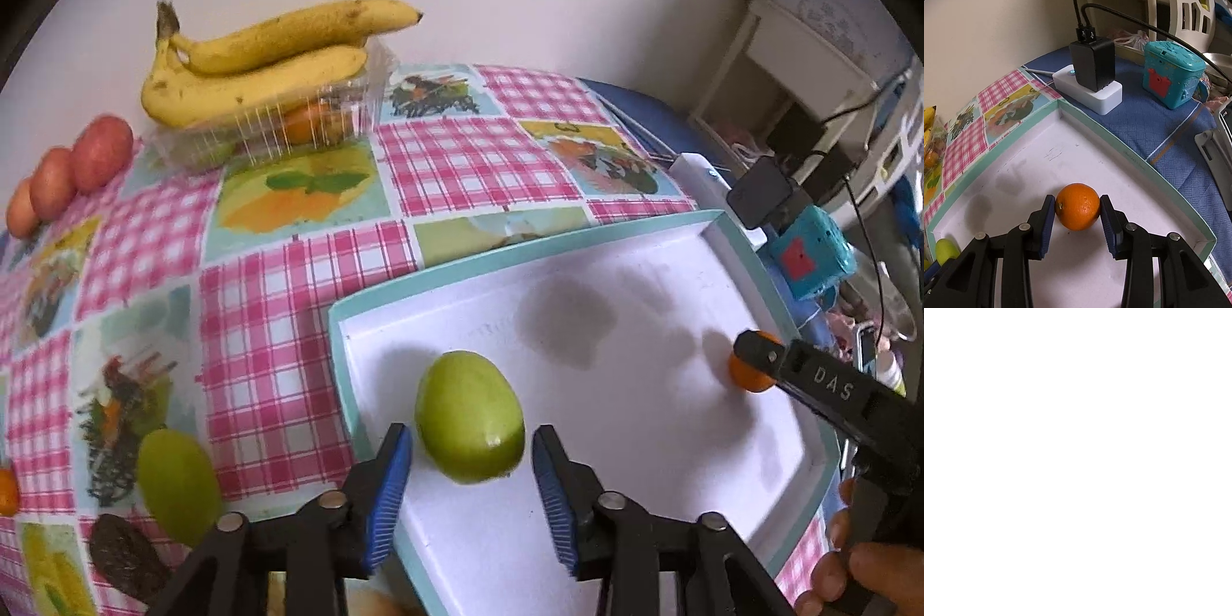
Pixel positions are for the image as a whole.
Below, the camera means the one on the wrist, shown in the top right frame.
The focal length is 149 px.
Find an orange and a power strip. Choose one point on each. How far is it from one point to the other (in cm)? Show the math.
Orange: at (1077, 207), depth ~ 9.8 cm
Power strip: at (1102, 101), depth ~ 17.4 cm
Difference across the image ~ 11.1 cm
Depth difference = 17.4 - 9.8 = 7.6 cm
Distance = sqrt(difference across the image**2 + depth difference**2) = sqrt(11.1**2 + 7.6**2) = 13.5 cm
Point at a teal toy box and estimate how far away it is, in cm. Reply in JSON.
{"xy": [1172, 73], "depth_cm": 13.3}
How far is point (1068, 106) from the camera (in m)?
0.160
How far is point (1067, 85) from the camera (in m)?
0.203
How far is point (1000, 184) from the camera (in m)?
0.164
